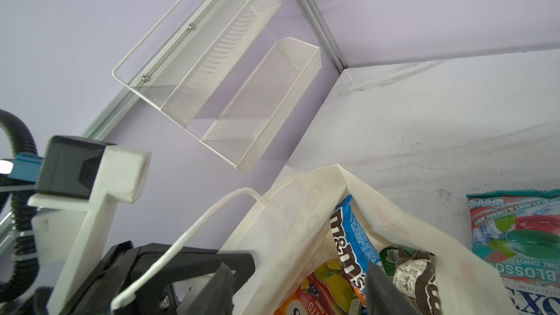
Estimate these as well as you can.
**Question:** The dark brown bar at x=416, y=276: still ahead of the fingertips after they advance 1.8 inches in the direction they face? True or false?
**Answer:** true

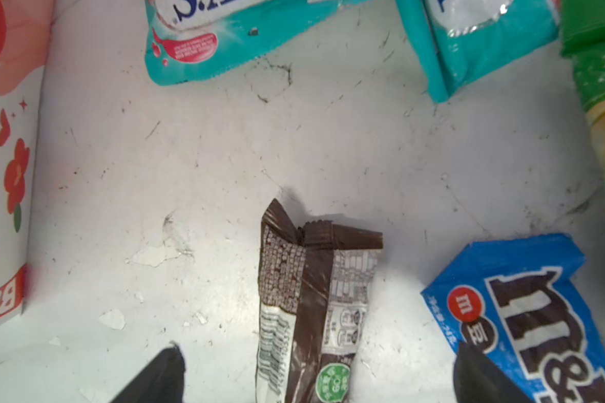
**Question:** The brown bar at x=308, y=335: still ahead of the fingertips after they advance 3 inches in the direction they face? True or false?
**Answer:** false

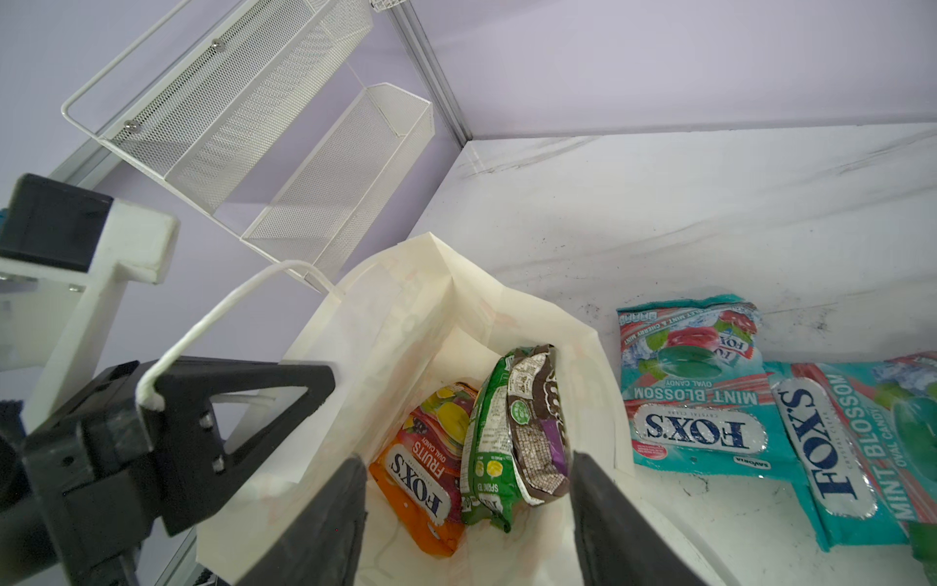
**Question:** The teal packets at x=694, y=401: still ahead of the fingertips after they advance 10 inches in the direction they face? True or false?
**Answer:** false

